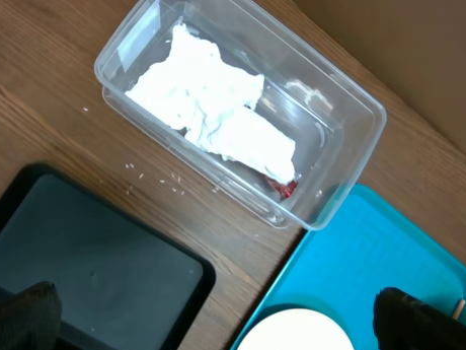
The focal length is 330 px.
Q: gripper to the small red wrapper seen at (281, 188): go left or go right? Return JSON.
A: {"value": "right"}
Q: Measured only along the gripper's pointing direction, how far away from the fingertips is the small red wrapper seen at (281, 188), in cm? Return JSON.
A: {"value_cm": 32.2}
